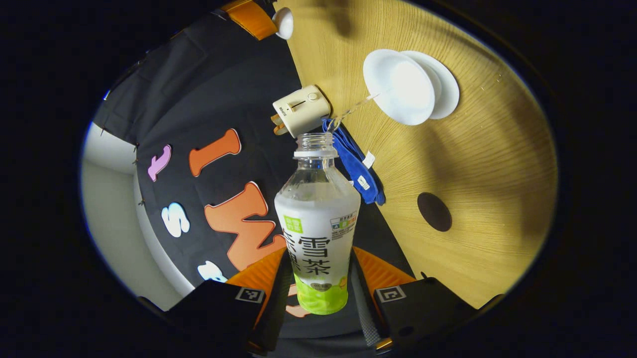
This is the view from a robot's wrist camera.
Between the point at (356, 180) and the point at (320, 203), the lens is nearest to the point at (320, 203).
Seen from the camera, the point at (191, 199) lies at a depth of 61.4 cm.
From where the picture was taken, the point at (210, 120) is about 55.7 cm away.
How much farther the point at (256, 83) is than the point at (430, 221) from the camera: 22.8 cm.
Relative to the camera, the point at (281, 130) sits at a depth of 57.6 cm.
